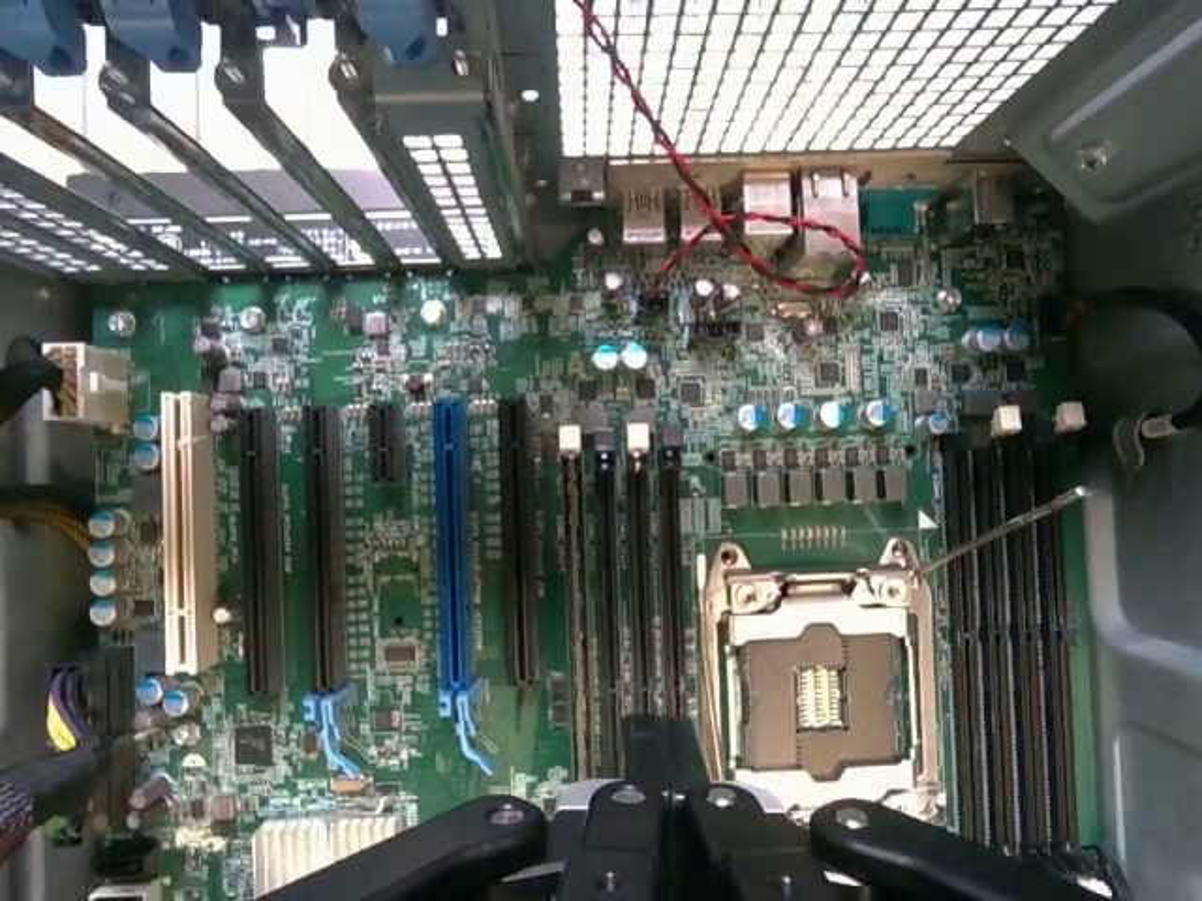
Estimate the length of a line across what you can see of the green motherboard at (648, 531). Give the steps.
Physical span: about 28.1 cm
Opposite edges: (217, 587), (1072, 477)
Apparent span = sqrt((1072 - 217)^2 + (587 - 477)^2) = 862 px
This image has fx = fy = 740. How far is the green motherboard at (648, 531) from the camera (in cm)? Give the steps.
Depth = focal length * physical span / apparent span = 740 * 28.1 / 862 = 24.1 cm
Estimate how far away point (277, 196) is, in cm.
17.8
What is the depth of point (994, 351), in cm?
24.5
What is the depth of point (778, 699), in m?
0.238
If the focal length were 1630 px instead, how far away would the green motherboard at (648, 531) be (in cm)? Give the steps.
Depth = focal length * physical span / apparent span = 1630 * 28.1 / 862 = 53.1 cm
